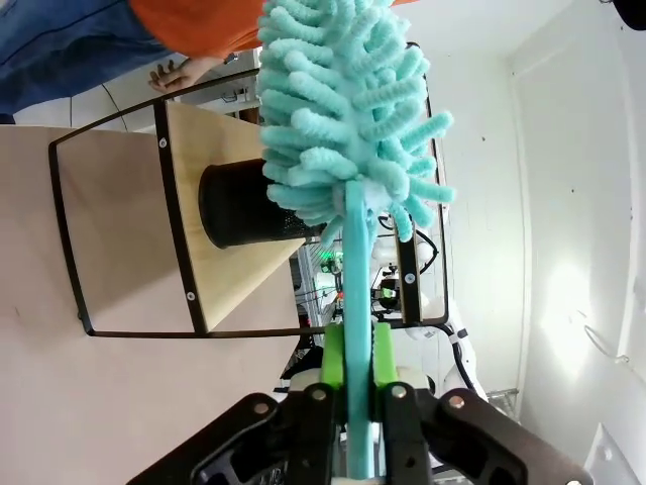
I need to know if the duster seen at [343, 112] is closer than 10 inches to the camera. Answer in JSON.
=> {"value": true}
Say whether the point at [463, 148] is located less than 310 inches from the camera that shot this. Answer in JSON.
=> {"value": true}
If you measured straight from the point at [352, 240] to the duster seen at [343, 112] with a ruler, what would you get, in inches? Answer in JSON.
=> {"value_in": 1.8}
How far away from the viewer does the point at [213, 460] sit, in inches? Answer in JSON.
=> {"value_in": 3.1}
Please tell me whether the point at [459, 58] or the point at [272, 442] is farther from the camera. Answer in JSON.
=> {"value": "point at [459, 58]"}
Which is further off, the point at [230, 328] or the point at [352, 240]? Answer in JSON.
=> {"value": "point at [230, 328]"}
At what distance from the camera does the point at [130, 328] appear, in inches? Answer in JSON.
=> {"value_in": 16.1}
